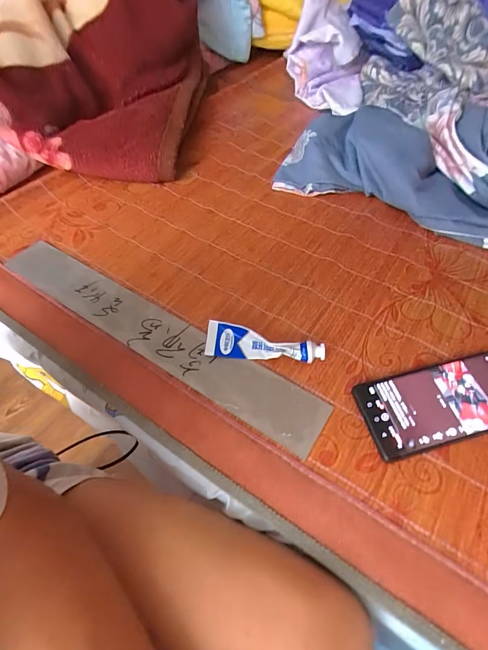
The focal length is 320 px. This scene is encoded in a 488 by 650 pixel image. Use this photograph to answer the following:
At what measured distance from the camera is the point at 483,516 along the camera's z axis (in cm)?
23.7

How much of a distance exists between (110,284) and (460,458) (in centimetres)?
42.3

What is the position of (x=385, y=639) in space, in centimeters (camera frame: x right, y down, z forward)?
(15.8, 35.2, 32.0)

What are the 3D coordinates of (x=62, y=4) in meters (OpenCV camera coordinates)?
(-0.326, -0.580, 0.638)

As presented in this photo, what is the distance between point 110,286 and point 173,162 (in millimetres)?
267

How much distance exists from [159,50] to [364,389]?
87.8cm

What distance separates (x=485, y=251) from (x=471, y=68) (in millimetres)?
469

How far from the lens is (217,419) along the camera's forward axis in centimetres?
30.2

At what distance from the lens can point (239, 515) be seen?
26.8cm

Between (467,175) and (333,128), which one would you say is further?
(333,128)

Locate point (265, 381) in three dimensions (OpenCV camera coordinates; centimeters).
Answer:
(2.3, 5.9, 31.8)

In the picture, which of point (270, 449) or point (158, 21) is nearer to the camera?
point (270, 449)

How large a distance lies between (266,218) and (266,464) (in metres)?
0.360

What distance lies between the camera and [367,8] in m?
0.712

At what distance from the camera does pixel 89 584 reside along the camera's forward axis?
8.37 inches

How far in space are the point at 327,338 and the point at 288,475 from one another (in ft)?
0.505

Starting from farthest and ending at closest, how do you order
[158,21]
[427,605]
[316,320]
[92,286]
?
1. [158,21]
2. [92,286]
3. [316,320]
4. [427,605]

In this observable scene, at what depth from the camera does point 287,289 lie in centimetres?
39.9

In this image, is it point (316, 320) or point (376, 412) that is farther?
point (316, 320)

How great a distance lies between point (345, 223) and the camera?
469 millimetres

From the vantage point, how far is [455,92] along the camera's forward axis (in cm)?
49.5

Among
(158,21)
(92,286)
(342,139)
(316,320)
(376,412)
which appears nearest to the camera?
(376,412)

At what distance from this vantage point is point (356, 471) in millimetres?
264
